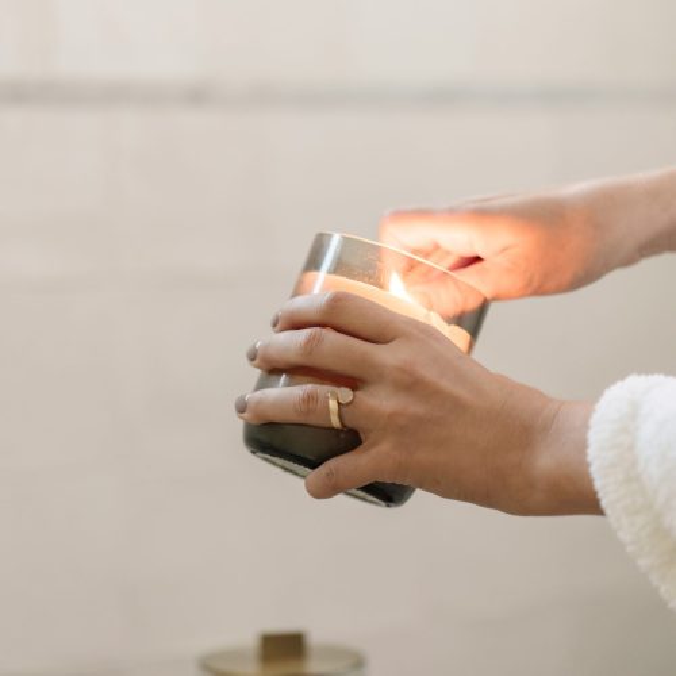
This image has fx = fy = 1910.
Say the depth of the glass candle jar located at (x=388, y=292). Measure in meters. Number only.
0.885
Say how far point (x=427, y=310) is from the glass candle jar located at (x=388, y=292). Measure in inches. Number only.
0.8
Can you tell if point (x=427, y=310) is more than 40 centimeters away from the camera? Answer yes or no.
yes
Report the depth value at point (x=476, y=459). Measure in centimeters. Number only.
85.9
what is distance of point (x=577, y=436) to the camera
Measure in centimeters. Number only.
84.6
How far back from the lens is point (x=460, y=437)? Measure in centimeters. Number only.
86.0
